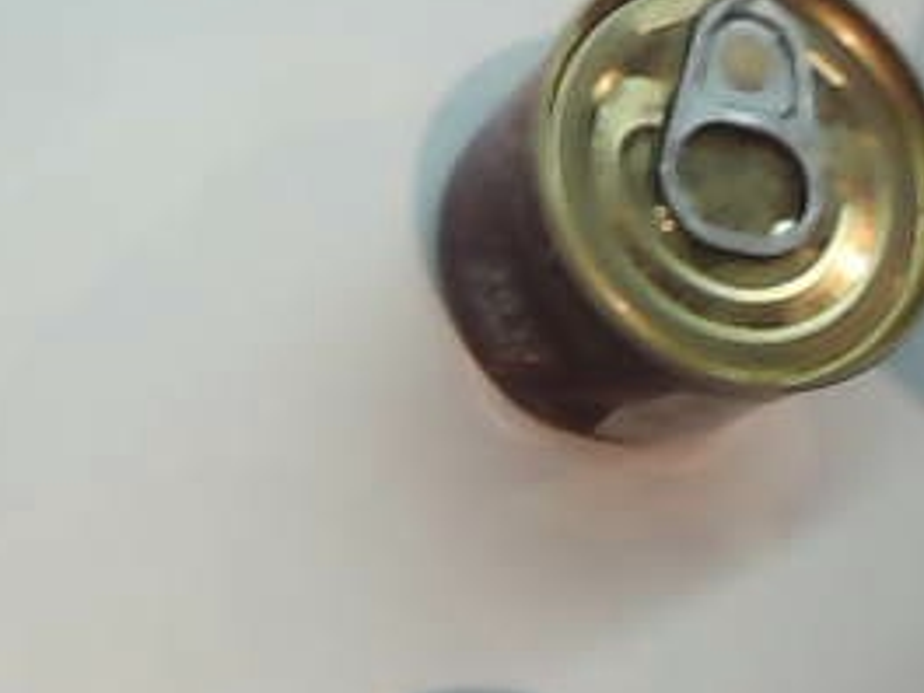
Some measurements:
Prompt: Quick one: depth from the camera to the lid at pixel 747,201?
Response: Around 18.7 centimeters

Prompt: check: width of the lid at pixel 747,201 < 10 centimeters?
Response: Yep

